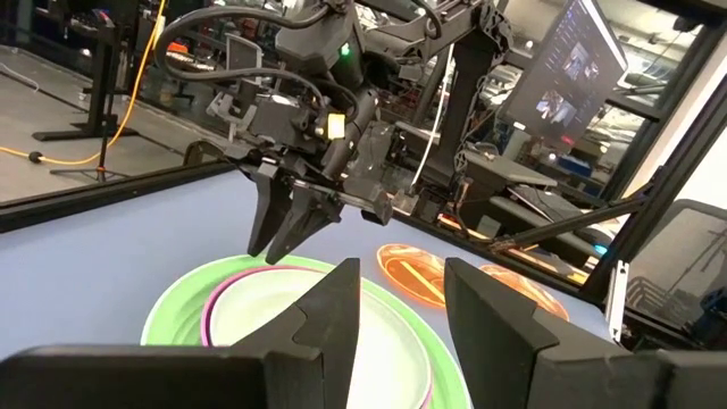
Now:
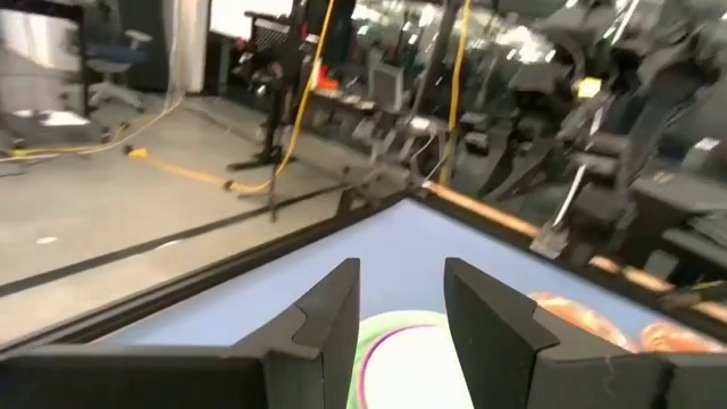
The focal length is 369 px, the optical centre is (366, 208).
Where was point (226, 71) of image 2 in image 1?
[28, 13]
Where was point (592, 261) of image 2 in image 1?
[439, 218]
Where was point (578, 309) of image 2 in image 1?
[427, 256]
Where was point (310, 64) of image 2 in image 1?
[152, 19]
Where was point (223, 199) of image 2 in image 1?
[29, 172]
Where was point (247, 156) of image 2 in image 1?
[64, 124]
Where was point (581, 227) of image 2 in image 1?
[429, 187]
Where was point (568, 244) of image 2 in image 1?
[419, 203]
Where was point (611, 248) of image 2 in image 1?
[453, 205]
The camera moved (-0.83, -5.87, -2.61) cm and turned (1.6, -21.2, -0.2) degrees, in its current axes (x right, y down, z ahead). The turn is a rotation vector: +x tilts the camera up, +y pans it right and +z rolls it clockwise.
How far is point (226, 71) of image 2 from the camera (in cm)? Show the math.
Match in image 1: (28, 13)
Lens distortion: small
With the camera's turn undone = (28, 13) rotated by (-1.6, 21.2, 0.2) degrees = (225, 64)
Disparity in y = 64 - 71 = -7 px, too small to triangulate
Depth by eye ≈ 421.9 cm
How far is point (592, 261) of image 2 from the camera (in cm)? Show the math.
Match in image 1: (439, 218)
Lens distortion: small
With the camera's turn undone = (439, 218) rotated by (-1.6, 21.2, 0.2) degrees = (600, 231)
Disparity in y = 231 - 261 = -30 px
Pixels from centre = 231 - 208 = 23 px
Depth = (focal length · move down - pixels from centre · move ahead) / disparity = (369 · (-5.87) - 23 · (-2.61)) / (-30) = (-2166.03 - (-60.03)) / (-30) = -2106 / (-30) = 70.2 cm
